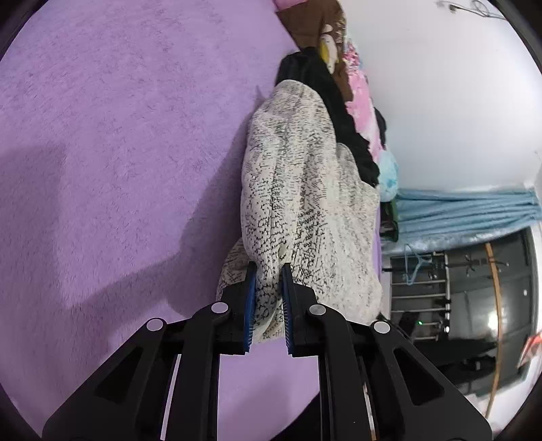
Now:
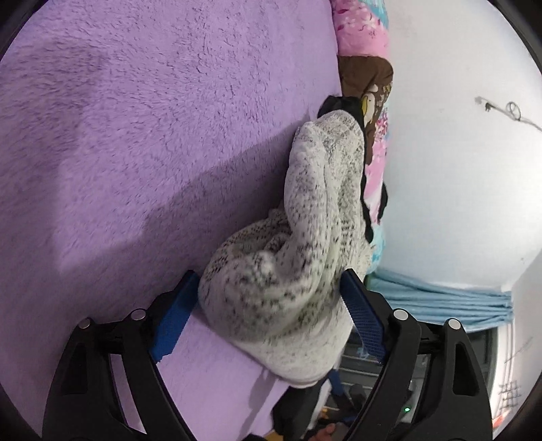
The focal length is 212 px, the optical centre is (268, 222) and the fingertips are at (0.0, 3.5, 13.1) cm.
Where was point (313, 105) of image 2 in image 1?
[265, 86]
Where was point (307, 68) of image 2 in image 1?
[243, 56]
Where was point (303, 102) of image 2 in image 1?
[251, 97]
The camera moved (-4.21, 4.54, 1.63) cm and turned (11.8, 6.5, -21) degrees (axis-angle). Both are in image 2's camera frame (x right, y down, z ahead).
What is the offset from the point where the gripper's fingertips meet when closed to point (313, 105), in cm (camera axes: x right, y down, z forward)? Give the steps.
Same point in image 1: (265, 86)
Lens distortion: significant, but it mostly cancels in the depth
Corrected for the turn = (265, 86) rotated by (-11.8, -6.5, 21) degrees = (279, 144)
Disparity in y = 144 - 105 = 39 px
Pixels from centre = 144 - 222 = -78 px
Depth = (focal length * move down - pixels from centre * move ahead) / disparity = (212 * 4.54 - (-78) * 1.63) / 39 = (962.48 - (-127.14)) / 39 = 1089.62 / 39 = 27.9 cm
Right of the camera: about 6.8 cm
Down from the camera: about -17.5 cm
From the fingertips = (right, down, depth) - fingertips = (6.8, -17.5, 27.9) - (0.0, 3.5, 13.1) = (6.8, -21.0, 14.8) cm
Between the fingers? no
